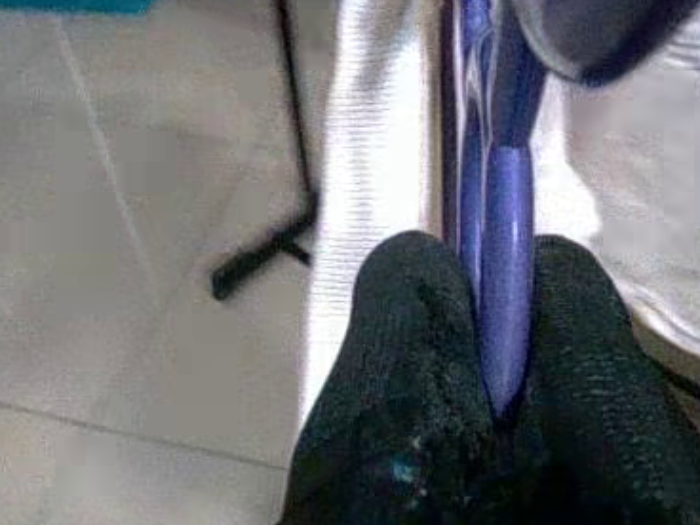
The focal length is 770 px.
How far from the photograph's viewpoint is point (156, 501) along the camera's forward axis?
91.2 cm

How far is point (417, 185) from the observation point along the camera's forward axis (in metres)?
0.148

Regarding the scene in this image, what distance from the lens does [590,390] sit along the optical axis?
64 mm

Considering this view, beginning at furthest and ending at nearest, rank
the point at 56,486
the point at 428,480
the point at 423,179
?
the point at 56,486 > the point at 423,179 > the point at 428,480

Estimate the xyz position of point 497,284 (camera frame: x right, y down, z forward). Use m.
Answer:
(0.015, 0.002, 0.075)

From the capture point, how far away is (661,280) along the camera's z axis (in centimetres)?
50.9

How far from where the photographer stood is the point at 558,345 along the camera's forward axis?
0.070 meters

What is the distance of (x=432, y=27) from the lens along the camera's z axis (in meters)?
0.150

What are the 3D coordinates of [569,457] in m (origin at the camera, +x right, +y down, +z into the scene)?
(0.018, 0.016, 0.061)

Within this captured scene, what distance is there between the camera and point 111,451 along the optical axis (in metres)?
0.955

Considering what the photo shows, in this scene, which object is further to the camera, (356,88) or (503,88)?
(356,88)

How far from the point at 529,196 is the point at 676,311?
1.578 ft

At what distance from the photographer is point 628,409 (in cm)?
6.2

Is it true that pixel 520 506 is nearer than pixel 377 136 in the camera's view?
Yes

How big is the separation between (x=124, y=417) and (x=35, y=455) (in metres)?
0.106

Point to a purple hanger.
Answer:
(484, 206)
